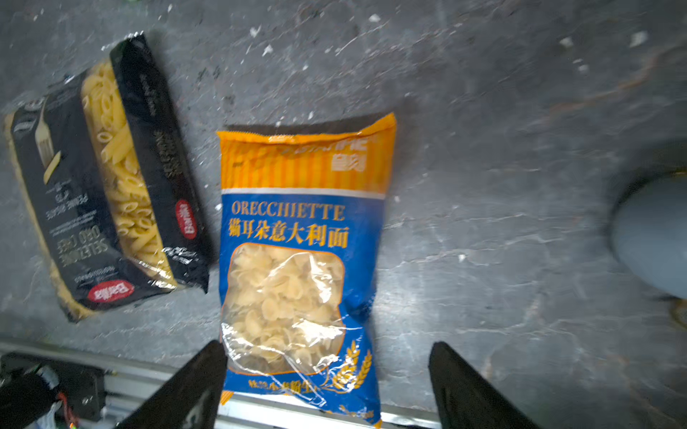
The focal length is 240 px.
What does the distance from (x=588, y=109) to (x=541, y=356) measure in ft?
0.670

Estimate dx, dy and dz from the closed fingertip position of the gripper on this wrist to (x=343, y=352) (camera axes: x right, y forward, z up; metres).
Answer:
(0.013, 0.116, -0.062)

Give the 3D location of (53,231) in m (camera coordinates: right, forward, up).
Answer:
(-0.301, 0.262, -0.016)

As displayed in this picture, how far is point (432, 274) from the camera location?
0.234 metres

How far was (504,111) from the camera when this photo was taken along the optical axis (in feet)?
0.691

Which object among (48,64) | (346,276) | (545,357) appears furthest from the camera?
(48,64)

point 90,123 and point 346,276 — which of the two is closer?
point 346,276

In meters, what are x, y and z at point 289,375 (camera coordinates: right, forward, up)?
(-0.038, 0.228, -0.143)

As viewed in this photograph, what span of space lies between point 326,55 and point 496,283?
0.863ft

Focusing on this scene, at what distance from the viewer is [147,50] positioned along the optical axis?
0.881ft

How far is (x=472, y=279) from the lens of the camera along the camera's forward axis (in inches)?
8.92

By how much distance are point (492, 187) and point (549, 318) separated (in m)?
0.121

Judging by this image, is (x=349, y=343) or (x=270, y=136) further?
(x=270, y=136)

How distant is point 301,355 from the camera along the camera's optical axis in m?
0.223

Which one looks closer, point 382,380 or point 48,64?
point 382,380

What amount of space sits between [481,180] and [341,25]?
193 mm

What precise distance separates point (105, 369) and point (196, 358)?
0.414 metres

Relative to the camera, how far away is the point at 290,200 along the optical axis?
0.210 meters

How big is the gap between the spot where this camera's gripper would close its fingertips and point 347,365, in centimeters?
13.7

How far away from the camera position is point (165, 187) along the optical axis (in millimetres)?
252

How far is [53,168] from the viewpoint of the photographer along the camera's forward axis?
0.823 feet

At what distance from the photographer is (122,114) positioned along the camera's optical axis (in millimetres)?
245

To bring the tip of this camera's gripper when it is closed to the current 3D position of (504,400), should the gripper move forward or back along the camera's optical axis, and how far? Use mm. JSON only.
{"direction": "back", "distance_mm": 31}

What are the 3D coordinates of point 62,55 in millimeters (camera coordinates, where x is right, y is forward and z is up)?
(-353, 318, 199)

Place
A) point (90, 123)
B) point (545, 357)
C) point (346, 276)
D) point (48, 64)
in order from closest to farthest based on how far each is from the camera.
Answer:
point (346, 276) < point (545, 357) < point (90, 123) < point (48, 64)

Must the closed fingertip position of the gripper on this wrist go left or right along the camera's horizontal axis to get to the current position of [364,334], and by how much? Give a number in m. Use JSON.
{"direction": "right", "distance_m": 0.032}

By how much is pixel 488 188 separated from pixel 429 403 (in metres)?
0.209
